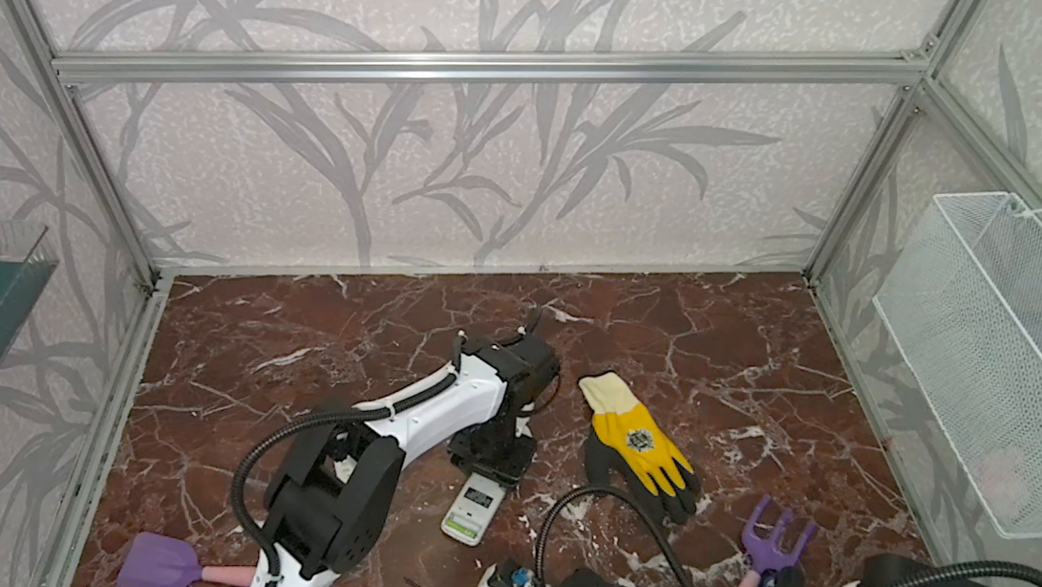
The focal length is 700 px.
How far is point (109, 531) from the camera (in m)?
0.947
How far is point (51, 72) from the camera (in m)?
0.951
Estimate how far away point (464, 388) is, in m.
0.700
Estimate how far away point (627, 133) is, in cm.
108.6
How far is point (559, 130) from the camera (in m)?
1.082
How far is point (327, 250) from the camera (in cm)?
126.4
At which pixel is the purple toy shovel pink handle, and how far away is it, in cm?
(153, 563), 89.5 cm
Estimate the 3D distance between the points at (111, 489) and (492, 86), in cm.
78.9
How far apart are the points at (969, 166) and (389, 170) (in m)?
0.793
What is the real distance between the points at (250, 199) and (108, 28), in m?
0.322
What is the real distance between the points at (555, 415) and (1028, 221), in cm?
61.4
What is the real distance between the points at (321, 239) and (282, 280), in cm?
10.1
